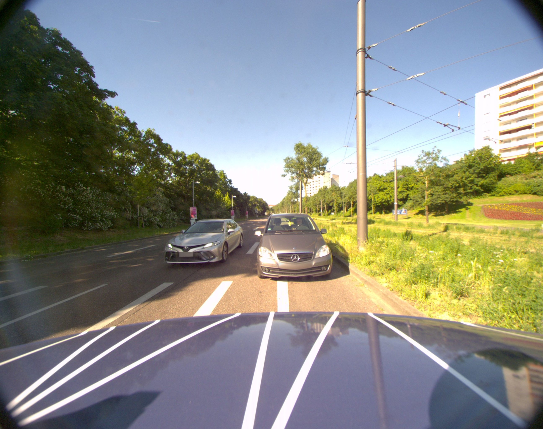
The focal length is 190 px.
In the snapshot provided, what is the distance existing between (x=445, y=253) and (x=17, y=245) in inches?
737

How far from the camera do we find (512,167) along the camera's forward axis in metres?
36.2

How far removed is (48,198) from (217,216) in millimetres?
28567

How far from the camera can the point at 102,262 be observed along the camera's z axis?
7.54 m

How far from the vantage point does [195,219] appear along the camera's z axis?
25071 mm

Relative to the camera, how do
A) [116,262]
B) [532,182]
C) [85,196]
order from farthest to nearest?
1. [532,182]
2. [85,196]
3. [116,262]

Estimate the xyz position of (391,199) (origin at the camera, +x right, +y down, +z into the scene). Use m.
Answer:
(28.79, -4.23, 46.05)

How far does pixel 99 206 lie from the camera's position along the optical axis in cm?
1588

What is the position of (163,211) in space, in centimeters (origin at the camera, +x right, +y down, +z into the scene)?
(-1414, -67, 2464)

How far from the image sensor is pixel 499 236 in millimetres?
11405

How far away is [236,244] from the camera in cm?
842

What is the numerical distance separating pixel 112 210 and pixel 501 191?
190 feet

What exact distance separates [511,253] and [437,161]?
15052mm

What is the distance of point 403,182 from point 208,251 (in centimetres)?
5344

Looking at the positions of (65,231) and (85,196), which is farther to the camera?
(85,196)

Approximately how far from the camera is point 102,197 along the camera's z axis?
17603 mm

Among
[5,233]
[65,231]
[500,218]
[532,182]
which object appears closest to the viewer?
[5,233]

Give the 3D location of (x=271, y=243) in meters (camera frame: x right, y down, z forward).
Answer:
(-0.03, 0.66, 4.67)

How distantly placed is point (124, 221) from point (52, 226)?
5466 mm

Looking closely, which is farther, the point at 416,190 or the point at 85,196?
the point at 416,190

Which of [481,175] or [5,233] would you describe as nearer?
[5,233]

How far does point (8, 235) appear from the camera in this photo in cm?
1029

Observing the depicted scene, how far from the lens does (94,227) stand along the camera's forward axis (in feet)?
47.7
